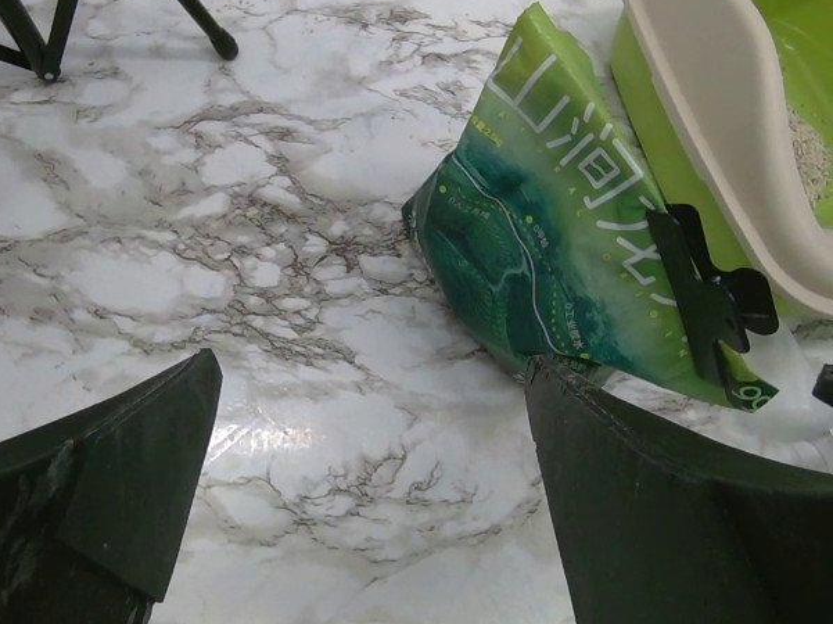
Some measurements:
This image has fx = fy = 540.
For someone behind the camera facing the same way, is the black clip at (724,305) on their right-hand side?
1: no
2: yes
2: yes

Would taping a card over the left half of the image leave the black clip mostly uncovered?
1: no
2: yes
2: yes

